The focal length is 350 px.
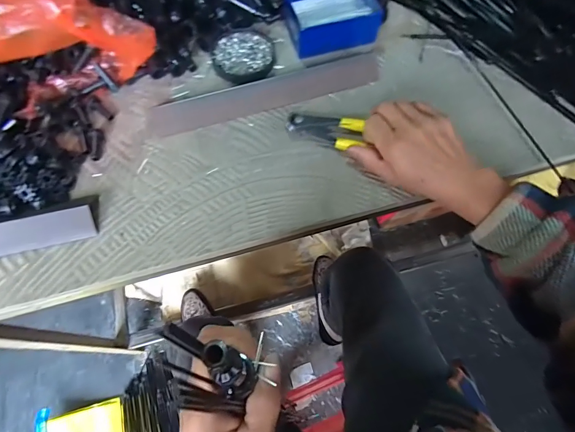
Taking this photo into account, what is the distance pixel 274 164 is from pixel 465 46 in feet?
1.002

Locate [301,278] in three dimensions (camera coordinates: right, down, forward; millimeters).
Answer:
(37, 191, 1102)

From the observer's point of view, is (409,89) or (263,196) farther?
(409,89)

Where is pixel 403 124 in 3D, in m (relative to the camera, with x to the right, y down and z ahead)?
(0.114, -0.092, 0.361)

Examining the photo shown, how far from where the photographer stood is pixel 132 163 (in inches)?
15.67

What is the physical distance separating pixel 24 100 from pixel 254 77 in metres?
0.288

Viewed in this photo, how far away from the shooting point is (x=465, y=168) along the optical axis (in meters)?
0.350

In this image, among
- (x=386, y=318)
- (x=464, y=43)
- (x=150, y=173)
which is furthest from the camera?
(x=386, y=318)

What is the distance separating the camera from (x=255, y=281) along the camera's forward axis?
1.040 meters

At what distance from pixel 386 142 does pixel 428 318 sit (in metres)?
0.930

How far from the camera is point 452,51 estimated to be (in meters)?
0.479

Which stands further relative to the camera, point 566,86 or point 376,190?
point 566,86

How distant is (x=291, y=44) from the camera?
1.582ft

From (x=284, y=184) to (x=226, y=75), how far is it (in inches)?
6.94

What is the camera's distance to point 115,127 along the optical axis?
0.414 m

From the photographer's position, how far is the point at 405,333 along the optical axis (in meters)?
0.532

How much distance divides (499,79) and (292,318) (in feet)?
2.768

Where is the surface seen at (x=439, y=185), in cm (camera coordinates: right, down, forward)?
(14.4, -3.0, 35.5)

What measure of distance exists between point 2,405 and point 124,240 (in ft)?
3.538

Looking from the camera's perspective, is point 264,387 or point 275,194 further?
point 275,194

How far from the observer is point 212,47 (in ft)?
1.513

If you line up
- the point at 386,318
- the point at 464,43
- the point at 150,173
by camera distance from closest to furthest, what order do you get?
the point at 150,173
the point at 464,43
the point at 386,318

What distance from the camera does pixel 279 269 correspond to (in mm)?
1057
